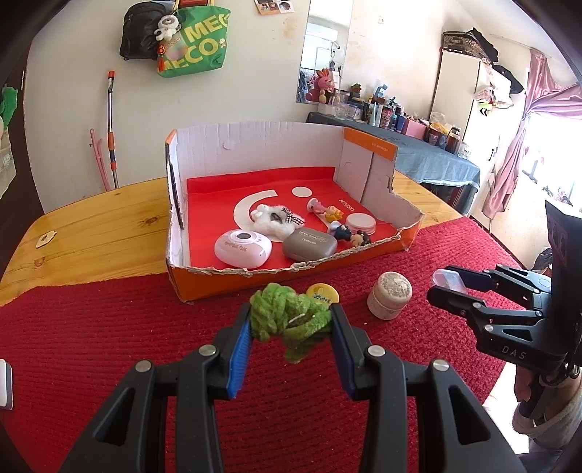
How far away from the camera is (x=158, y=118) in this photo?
860mm

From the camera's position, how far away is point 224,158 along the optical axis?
0.30 meters

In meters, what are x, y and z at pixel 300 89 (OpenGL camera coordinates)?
(0.053, 0.961, -1.061)

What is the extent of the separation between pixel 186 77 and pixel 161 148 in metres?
0.42

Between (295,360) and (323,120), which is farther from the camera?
(323,120)

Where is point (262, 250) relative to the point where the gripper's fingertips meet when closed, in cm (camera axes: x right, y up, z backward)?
(-2.5, 3.7, -6.5)

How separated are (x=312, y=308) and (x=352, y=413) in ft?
0.30

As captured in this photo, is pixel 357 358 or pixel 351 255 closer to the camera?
pixel 357 358

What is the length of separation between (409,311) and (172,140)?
0.979 feet

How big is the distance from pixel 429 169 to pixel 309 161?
3.028ft

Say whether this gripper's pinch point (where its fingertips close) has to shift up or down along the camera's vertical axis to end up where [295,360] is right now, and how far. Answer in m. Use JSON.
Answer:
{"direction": "down", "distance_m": 0.022}

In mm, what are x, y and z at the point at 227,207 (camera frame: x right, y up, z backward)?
(-88, 63, -295)

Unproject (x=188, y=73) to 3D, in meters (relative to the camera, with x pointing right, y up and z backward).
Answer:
(-0.483, 0.839, -0.708)

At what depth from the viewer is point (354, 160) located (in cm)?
33.8

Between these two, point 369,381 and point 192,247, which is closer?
point 369,381

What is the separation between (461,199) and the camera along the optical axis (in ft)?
4.43

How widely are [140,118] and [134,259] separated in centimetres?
111.0

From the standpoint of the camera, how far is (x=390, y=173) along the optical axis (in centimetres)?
27.5

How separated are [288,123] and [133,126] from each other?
107.7 cm

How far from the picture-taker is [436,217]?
372mm

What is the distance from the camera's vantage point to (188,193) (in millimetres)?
307

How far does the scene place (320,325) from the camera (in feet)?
0.32

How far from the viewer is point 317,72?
1010 mm

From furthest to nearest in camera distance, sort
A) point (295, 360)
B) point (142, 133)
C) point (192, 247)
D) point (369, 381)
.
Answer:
point (142, 133)
point (192, 247)
point (295, 360)
point (369, 381)

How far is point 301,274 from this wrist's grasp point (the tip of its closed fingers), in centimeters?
7.2

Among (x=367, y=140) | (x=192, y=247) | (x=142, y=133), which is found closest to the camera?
(x=192, y=247)

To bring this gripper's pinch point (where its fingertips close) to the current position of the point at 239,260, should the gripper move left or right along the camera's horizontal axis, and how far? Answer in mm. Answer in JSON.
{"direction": "left", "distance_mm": 45}
